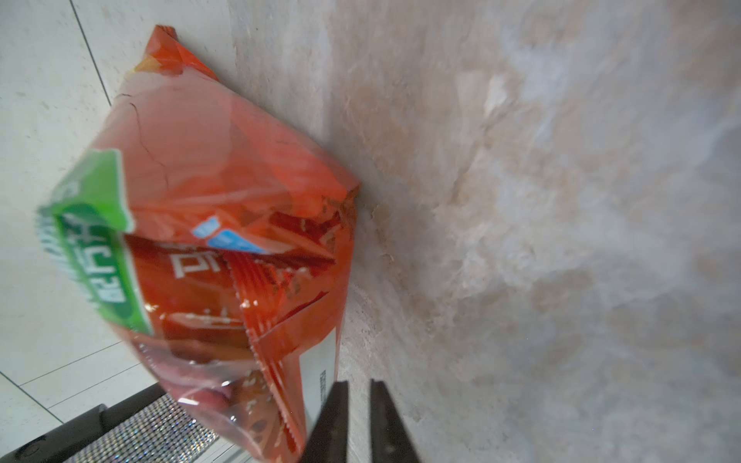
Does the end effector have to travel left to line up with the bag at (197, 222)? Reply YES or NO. YES
